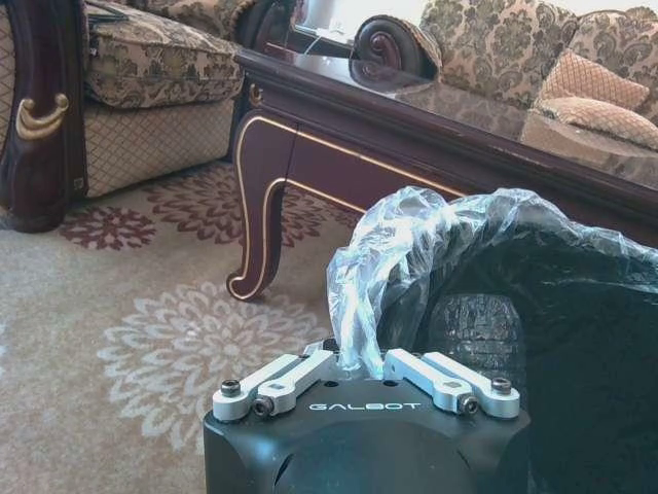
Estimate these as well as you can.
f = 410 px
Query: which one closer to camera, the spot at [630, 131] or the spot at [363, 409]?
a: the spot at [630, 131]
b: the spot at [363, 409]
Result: b: the spot at [363, 409]
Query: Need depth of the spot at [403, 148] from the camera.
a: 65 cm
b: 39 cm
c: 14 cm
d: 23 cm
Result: a: 65 cm
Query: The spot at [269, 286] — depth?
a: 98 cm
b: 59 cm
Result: a: 98 cm
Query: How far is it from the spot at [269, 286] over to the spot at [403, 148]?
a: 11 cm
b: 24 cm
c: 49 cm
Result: c: 49 cm
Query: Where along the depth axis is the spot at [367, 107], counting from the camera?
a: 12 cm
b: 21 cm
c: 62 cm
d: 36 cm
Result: c: 62 cm
